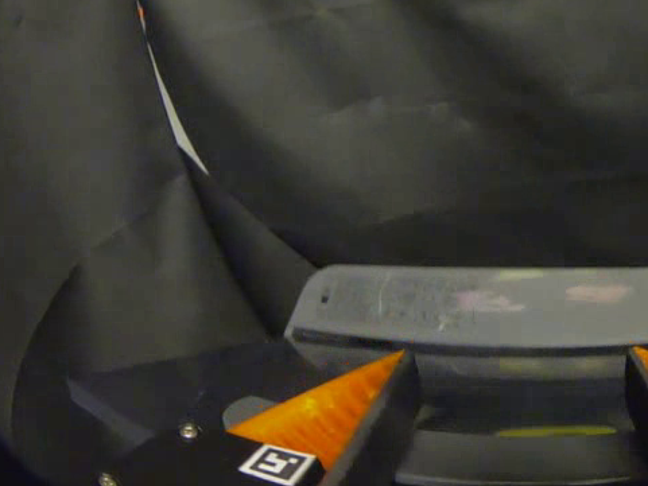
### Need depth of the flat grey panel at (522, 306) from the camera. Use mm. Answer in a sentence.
The depth of the flat grey panel at (522, 306) is 291mm.

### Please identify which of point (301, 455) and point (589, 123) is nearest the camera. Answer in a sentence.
Out of point (301, 455) and point (589, 123), closest to the camera is point (301, 455).

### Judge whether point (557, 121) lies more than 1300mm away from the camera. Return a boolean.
false

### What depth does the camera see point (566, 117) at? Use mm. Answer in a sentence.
The depth of point (566, 117) is 547mm.

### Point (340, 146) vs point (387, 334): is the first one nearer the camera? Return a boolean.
false

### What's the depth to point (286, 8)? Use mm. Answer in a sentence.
From the look of it, point (286, 8) is 515mm from the camera.

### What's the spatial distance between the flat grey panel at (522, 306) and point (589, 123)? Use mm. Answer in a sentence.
The distance separating the flat grey panel at (522, 306) and point (589, 123) is roughly 436mm.

